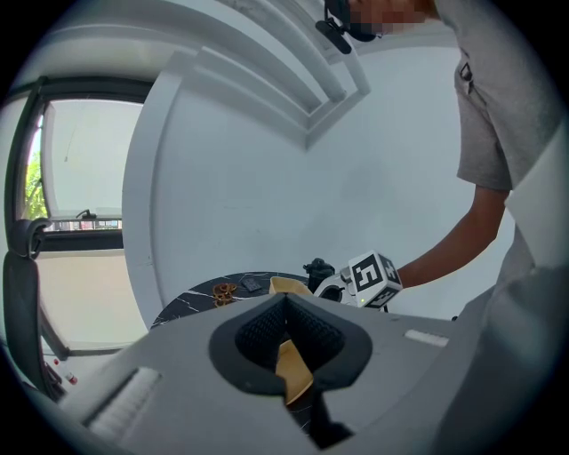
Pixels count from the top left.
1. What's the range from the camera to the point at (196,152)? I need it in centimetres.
48.0 centimetres
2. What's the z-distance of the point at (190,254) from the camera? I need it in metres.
0.534 metres
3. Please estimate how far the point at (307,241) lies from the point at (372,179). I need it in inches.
24.6 inches
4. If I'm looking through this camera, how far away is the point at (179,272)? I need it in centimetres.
49.7 centimetres
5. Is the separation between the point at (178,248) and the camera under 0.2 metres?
no
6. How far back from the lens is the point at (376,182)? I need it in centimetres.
67.9 centimetres
